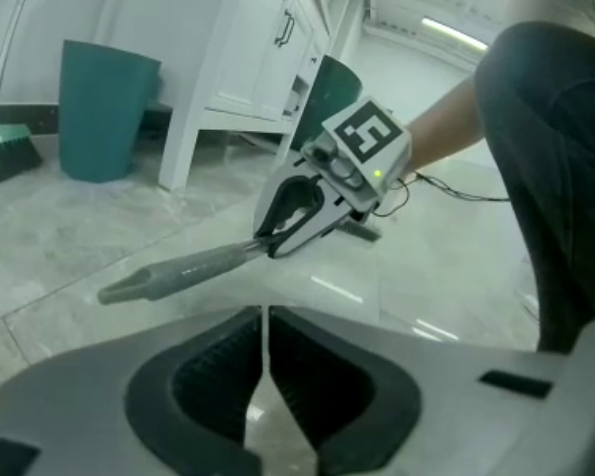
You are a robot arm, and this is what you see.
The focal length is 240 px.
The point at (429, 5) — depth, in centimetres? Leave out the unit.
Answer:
247.1
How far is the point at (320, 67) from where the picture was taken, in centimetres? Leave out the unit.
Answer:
129.0
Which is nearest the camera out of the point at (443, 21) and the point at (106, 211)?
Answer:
point at (106, 211)
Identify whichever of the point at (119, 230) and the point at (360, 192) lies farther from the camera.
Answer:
point at (119, 230)
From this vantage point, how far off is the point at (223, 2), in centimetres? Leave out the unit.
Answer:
32.6
